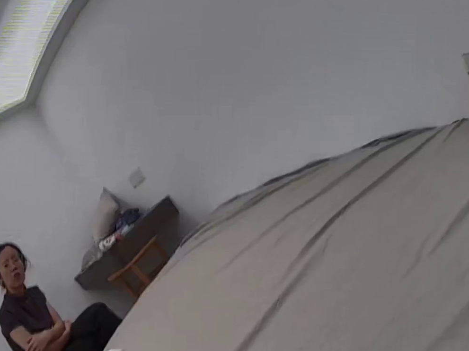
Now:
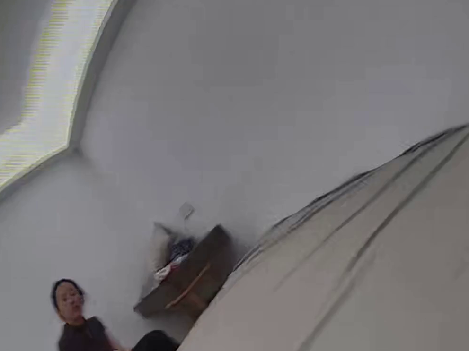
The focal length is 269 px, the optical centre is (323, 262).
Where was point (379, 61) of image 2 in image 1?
[357, 53]
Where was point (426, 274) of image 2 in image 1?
[380, 266]
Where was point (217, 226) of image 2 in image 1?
[167, 198]
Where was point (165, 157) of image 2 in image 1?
[123, 121]
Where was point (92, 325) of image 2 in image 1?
[34, 295]
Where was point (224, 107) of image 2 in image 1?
[191, 75]
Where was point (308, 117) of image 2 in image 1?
[276, 98]
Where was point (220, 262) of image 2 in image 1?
[166, 236]
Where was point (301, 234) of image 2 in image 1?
[253, 214]
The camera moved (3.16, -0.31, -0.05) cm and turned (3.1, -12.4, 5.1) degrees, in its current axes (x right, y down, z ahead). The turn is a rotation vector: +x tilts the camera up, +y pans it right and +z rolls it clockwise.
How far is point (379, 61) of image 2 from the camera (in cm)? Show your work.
In image 1: (357, 53)
Lens distortion: too large to triangulate
Depth: about 96.2 cm
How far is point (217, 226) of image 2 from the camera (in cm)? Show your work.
In image 1: (167, 198)
Lens distortion: too large to triangulate
Depth: about 185.5 cm
